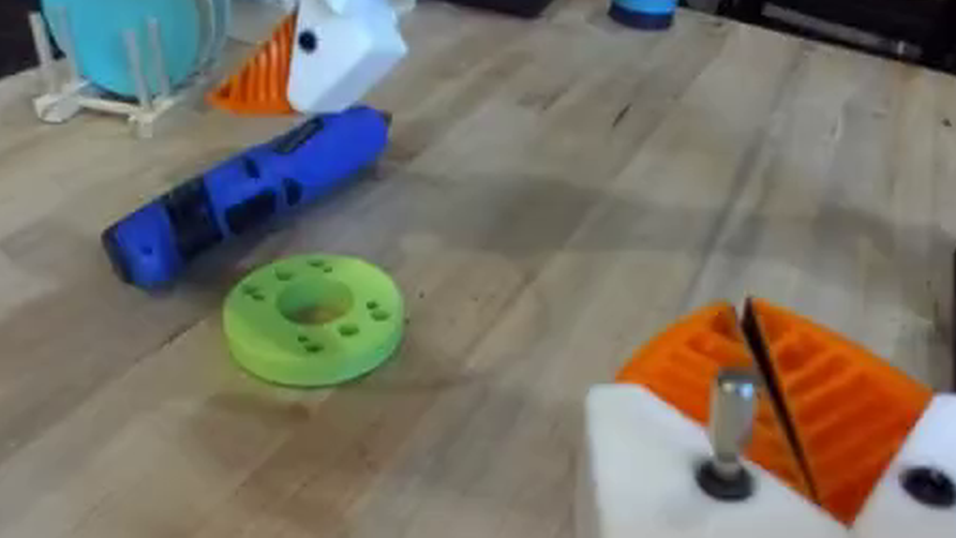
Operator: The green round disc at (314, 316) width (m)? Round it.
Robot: Around 0.09 m
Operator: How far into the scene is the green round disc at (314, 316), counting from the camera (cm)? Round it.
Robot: Around 41 cm
